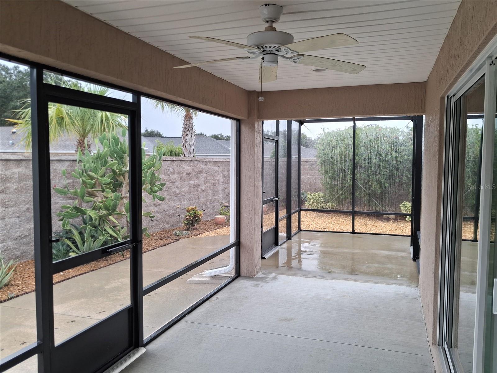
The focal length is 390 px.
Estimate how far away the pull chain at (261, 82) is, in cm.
237.5
